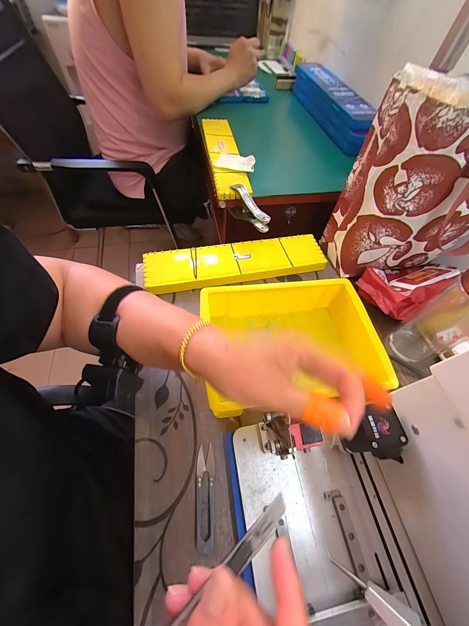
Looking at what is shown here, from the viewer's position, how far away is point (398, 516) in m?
0.262

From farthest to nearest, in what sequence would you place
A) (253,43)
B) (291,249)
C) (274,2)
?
(274,2), (253,43), (291,249)

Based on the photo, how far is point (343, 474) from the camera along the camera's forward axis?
0.297 metres

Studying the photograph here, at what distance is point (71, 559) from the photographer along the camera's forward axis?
0.193 m

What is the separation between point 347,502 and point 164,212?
40.12 inches

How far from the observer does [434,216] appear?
0.364 m

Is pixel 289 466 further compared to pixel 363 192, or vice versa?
pixel 363 192

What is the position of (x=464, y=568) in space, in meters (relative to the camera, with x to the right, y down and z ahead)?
(0.201, 0.223, 0.212)

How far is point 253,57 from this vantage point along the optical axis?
0.814m

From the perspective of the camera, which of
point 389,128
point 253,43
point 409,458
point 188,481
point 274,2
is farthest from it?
point 274,2

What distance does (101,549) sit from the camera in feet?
0.746

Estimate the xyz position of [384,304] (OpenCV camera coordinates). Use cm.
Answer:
(24.7, -1.4, 40.1)

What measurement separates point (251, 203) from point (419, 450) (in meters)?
0.445

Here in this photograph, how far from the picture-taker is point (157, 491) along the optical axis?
0.294m

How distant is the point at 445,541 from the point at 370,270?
36.6 centimetres

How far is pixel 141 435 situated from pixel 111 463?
46 mm

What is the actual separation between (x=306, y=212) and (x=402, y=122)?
0.256 meters

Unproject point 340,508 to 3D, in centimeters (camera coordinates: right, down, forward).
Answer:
(12.0, 22.1, 27.4)

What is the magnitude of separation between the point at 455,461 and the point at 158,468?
31.5 cm

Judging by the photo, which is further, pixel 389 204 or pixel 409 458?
pixel 389 204

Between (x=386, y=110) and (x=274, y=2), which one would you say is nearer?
(x=386, y=110)

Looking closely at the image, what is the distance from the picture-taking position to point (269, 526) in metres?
0.150

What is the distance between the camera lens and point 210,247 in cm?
48.4
